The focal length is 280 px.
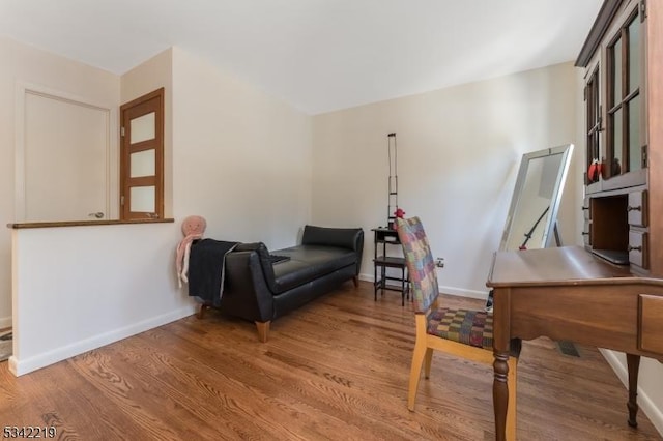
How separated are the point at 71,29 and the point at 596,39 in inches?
142

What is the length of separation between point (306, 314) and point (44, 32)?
3317 mm

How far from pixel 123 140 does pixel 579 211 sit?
4.69 meters

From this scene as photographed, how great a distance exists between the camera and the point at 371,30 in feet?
7.37

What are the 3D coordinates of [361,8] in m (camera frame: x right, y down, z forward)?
(0.21, -1.52, 2.00)

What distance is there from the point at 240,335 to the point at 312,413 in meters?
1.08

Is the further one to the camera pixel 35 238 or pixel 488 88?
pixel 488 88

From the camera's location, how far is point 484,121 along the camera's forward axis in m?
3.12

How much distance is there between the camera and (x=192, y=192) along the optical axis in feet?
8.89

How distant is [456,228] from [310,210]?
2.18 metres

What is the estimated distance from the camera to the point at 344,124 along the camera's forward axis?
13.4 ft

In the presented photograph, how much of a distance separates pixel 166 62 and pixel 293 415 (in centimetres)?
303

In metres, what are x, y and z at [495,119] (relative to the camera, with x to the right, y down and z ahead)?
(1.81, -1.11, 3.06)

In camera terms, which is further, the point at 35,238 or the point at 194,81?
the point at 194,81

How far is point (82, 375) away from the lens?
1.75 metres

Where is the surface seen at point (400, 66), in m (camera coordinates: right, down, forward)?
(0.70, -1.56, 2.83)

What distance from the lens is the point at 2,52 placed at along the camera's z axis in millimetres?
2332

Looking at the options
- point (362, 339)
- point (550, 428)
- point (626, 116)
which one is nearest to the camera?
point (626, 116)

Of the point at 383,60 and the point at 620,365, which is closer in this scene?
the point at 620,365

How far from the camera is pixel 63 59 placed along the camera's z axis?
8.77 ft

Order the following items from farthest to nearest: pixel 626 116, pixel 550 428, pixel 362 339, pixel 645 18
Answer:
pixel 362 339 > pixel 550 428 > pixel 626 116 > pixel 645 18

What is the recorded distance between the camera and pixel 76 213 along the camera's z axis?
2.87 metres

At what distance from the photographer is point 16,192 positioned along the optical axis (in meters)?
2.46
